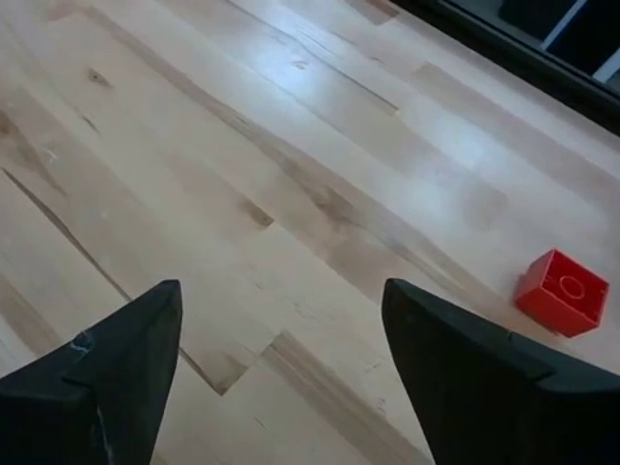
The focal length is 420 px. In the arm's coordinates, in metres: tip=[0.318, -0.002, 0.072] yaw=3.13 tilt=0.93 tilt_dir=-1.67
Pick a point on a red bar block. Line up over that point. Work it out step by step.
Red bar block: pixel (559, 291)
Going straight down, the gripper lands at: (250, 381)
Error right in the image ≈ 0.158 m
Error up in the image ≈ 0.046 m
Image right, in the arm's axes = (cos(yaw), sin(yaw)) = (cos(3.13), sin(3.13)) = (-1.000, 0.012)
Image up, in the arm's axes = (-sin(yaw), cos(yaw)) = (-0.012, -1.000)
Move = error right × image right + error up × image up = 0.158 × (-1.000, 0.012) + 0.046 × (-0.012, -1.000) = (-0.159, -0.044) m
Goal = tip + move = (0.318, -0.002) + (-0.159, -0.044) = (0.159, -0.046) m
Length of the move = √((-0.159)² + (-0.044)²) = 0.165 m
Lined up to begin with (within 0.02 m)? 0.165 ≥ 0.02, so no
